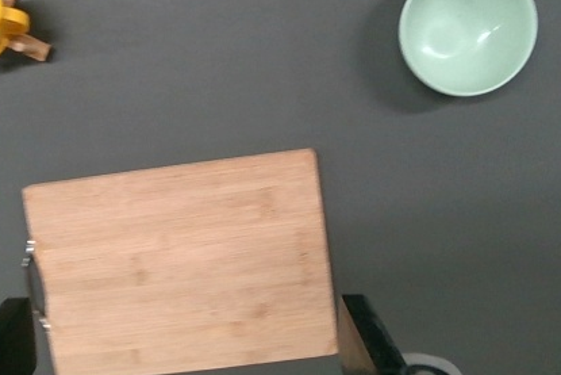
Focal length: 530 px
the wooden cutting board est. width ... 326 millimetres
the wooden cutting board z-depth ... 595 millimetres
